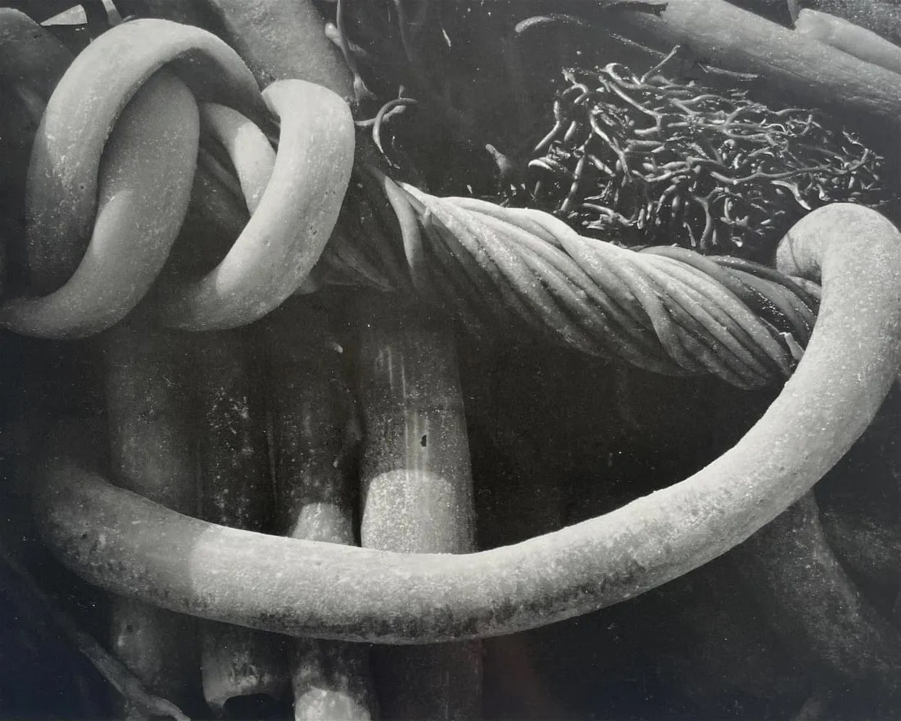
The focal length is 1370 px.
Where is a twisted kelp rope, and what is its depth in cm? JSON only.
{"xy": [603, 289], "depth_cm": 52.2}
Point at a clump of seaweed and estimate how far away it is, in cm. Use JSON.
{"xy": [690, 164], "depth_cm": 54.4}
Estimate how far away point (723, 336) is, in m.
0.523
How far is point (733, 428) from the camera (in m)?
0.540
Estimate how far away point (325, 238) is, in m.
0.502
